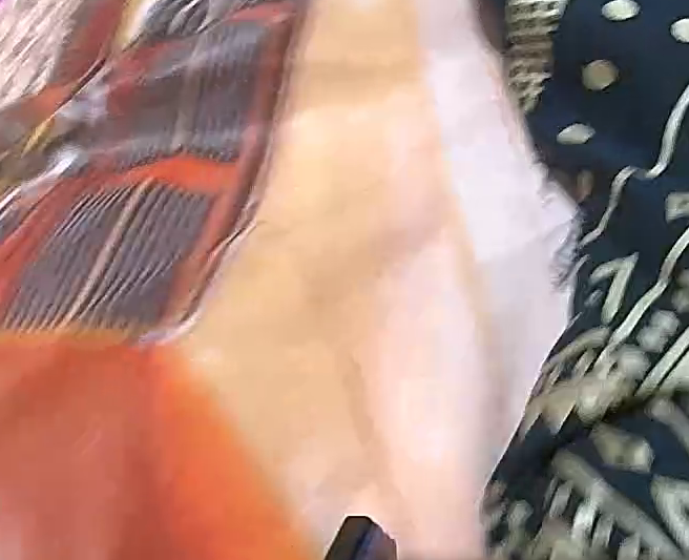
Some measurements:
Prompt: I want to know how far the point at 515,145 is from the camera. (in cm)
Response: 17.2

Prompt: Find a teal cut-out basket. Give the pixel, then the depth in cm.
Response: not in frame

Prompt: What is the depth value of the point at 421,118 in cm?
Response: 17.6

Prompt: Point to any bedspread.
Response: 142,277

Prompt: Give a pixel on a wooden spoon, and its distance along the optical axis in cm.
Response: not found

